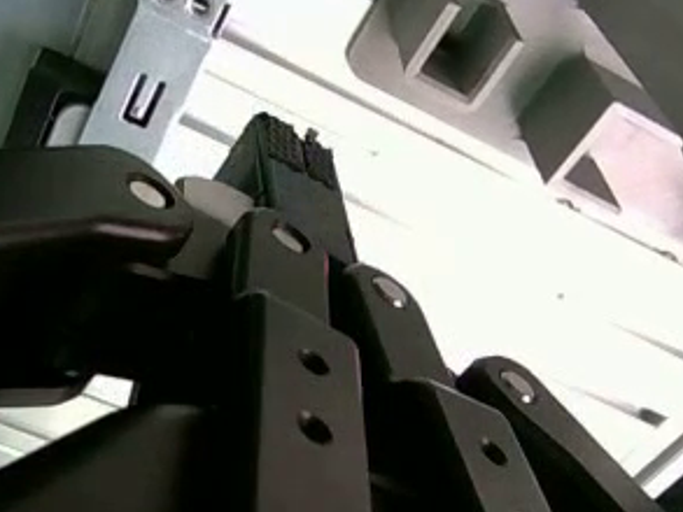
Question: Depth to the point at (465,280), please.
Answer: The depth is 431 millimetres.

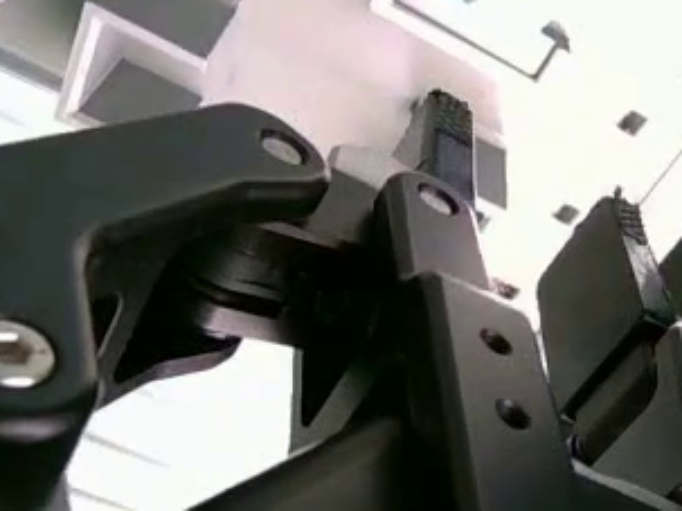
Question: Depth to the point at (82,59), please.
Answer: The depth is 255 millimetres.

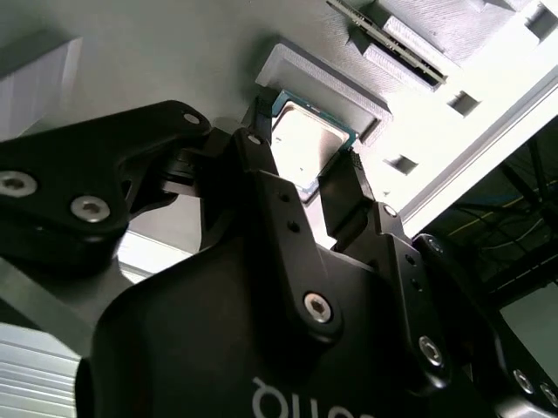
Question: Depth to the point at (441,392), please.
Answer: The depth is 76 millimetres.

